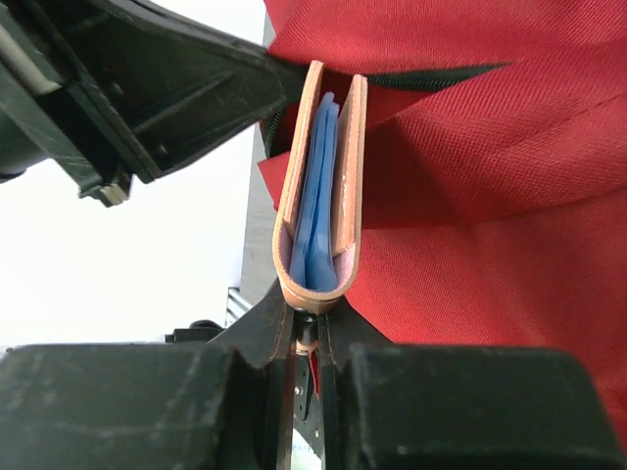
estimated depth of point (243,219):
79 centimeters.
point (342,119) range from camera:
12 centimeters.
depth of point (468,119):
12 centimeters.
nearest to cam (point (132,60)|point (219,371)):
Point (219,371).
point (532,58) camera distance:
12 centimeters.
